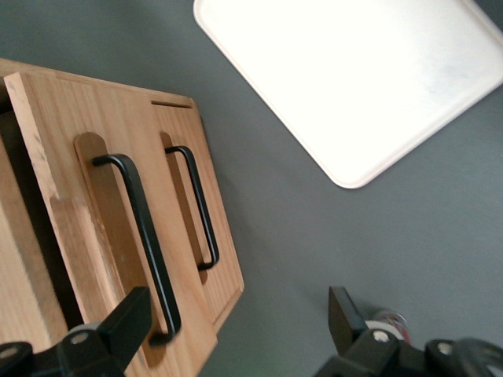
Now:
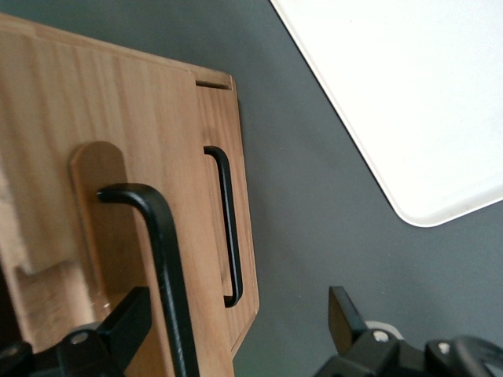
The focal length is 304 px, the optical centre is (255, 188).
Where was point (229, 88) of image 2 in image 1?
[190, 107]
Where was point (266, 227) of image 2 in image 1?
[238, 214]
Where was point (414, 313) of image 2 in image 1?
[366, 263]
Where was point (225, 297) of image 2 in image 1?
[206, 263]
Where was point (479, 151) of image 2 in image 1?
[380, 124]
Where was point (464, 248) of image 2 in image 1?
[389, 200]
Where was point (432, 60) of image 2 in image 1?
[333, 64]
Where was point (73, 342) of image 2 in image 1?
on the gripper
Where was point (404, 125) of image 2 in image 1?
[324, 114]
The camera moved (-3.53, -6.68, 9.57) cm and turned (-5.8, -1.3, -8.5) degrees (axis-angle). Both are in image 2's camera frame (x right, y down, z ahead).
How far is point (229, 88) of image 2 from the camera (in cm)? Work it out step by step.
Match in image 1: (190, 107)
Lens distortion: small
With the camera's turn undone = (190, 107) rotated by (5.8, 1.3, 8.5) degrees = (210, 65)
Shift in y = 65 - 88 = -23 px
Pixels from centre = 65 - 188 = -123 px
Depth = (focal length · move down - pixels from centre · move ahead) / shift = (304 · (-6.68) - (-123) · 9.57) / (-23) = (-2030.72 - (-1177.11)) / (-23) = -853.61 / (-23) = 37.1 cm
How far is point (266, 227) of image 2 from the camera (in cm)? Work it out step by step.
Match in image 1: (238, 214)
Lens distortion: small
With the camera's turn undone = (238, 214) rotated by (5.8, 1.3, 8.5) degrees = (244, 181)
Shift in y = 181 - 227 = -46 px
Pixels from centre = 181 - 188 = -7 px
Depth = (focal length · move down - pixels from centre · move ahead) / shift = (304 · (-6.68) - (-7) · 9.57) / (-46) = (-2030.72 - (-66.99)) / (-46) = -1963.73 / (-46) = 42.7 cm
